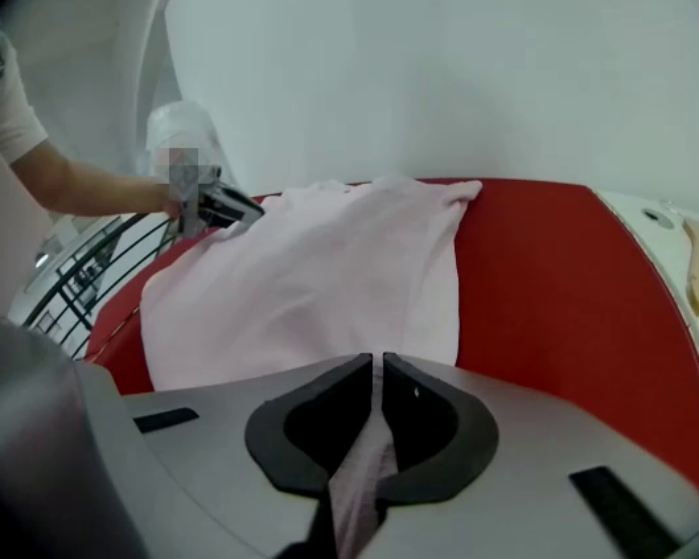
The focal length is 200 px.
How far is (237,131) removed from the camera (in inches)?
25.37

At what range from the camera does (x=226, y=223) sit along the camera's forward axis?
36.6 centimetres

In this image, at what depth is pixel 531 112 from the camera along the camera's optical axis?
194 mm

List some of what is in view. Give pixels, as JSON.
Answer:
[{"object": "pink cloth", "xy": [315, 278]}]

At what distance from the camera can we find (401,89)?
300 millimetres

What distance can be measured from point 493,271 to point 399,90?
421 mm

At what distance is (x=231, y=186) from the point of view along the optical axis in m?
0.372

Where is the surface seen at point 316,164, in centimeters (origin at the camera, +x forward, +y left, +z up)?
(55.9, 11.0, 35.2)

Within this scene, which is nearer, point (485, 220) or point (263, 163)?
point (485, 220)

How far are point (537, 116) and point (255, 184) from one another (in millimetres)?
975

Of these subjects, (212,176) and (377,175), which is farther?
(377,175)

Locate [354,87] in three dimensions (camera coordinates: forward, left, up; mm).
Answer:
(344, 2, 441)

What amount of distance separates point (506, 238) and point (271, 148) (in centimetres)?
75.9

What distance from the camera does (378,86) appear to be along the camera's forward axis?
0.318 metres

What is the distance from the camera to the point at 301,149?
21.61 inches

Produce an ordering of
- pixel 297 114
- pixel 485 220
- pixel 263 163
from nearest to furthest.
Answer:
pixel 485 220 < pixel 297 114 < pixel 263 163

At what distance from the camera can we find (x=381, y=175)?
1.536ft

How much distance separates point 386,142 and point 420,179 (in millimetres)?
123
